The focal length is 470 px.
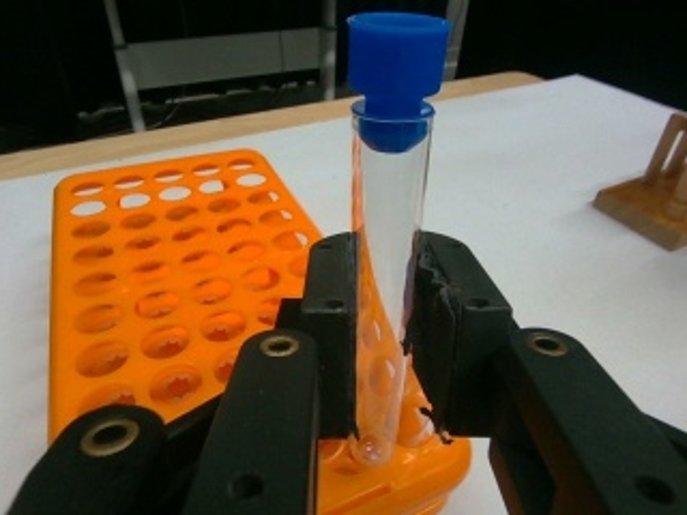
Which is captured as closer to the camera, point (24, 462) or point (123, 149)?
point (24, 462)

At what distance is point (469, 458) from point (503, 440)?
8.5cm

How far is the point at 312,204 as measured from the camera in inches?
13.90

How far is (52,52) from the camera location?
136.9 centimetres

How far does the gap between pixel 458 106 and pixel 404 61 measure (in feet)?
1.676

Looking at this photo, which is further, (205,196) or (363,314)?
(205,196)

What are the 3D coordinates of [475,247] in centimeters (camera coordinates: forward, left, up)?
(32.0, -9.0, 0.7)

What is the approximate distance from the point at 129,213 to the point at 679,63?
117.1 centimetres

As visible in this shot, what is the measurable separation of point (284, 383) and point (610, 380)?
4.4 cm

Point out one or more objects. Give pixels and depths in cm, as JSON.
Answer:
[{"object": "orange rack", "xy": [153, 282], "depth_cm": 20.8}, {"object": "blue cap", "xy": [396, 61], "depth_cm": 6.2}]

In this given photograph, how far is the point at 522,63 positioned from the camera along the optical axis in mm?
1357

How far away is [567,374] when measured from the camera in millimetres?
64

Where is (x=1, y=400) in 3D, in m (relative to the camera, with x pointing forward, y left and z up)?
(0.211, 0.157, -0.065)

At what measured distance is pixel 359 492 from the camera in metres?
0.138

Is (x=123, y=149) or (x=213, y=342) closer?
(x=213, y=342)

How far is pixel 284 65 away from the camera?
5.993 ft

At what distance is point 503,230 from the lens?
0.339m

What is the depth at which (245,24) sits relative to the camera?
188.3 cm
